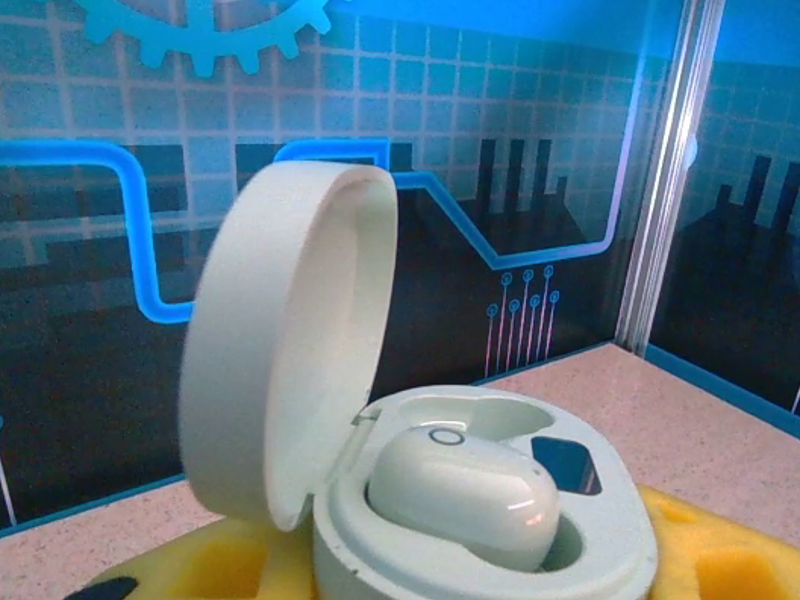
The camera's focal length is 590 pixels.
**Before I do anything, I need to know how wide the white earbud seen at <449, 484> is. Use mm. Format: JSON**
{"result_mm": 11}

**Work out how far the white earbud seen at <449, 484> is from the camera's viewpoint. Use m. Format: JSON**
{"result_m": 0.060}

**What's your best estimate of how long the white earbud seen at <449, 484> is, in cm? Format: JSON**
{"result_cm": 2.0}

